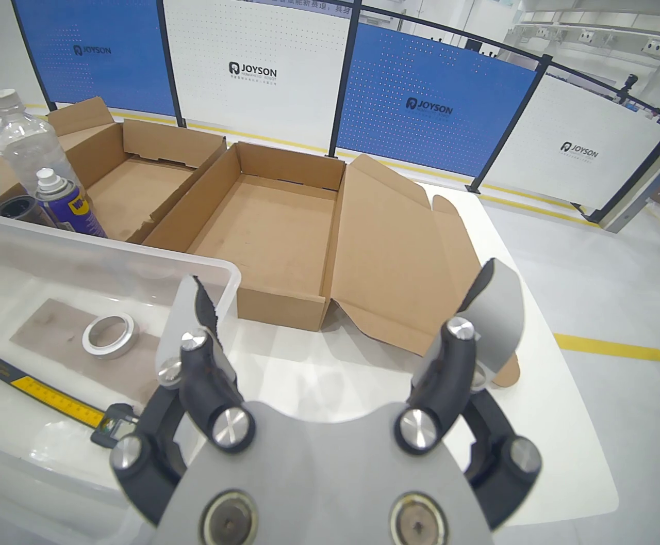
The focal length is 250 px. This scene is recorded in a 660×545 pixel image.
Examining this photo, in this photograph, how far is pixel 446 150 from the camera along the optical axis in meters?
2.239

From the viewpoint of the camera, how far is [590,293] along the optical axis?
5.261 ft

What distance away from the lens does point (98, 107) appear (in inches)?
17.17

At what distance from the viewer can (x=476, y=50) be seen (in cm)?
184.4

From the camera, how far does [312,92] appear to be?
2.041 m

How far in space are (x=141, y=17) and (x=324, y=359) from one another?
2920 millimetres

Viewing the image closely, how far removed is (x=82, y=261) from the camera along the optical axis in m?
0.242

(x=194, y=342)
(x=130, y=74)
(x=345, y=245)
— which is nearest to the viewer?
(x=194, y=342)

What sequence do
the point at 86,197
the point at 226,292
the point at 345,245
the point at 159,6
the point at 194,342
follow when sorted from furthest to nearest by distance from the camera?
the point at 159,6
the point at 86,197
the point at 345,245
the point at 226,292
the point at 194,342

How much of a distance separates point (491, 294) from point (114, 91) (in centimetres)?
336.3

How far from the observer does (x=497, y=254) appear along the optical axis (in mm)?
457

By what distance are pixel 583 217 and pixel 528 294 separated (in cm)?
309.1

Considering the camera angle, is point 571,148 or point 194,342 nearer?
point 194,342

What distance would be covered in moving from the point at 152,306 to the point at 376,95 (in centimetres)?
231.8

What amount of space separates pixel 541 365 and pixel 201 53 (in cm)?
277.2

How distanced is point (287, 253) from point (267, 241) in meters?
0.040

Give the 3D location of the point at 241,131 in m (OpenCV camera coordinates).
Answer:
(-0.851, -1.258, 2.340)

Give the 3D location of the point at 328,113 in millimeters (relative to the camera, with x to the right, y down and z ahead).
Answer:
(-8, -1312, 2144)

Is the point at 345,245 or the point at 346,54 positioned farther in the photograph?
the point at 346,54

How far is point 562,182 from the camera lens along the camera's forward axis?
2.260 metres

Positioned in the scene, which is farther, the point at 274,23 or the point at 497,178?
the point at 497,178

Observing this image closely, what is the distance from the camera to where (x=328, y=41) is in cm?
178.0

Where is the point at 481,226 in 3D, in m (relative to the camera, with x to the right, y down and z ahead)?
(0.321, -0.074, 0.511)
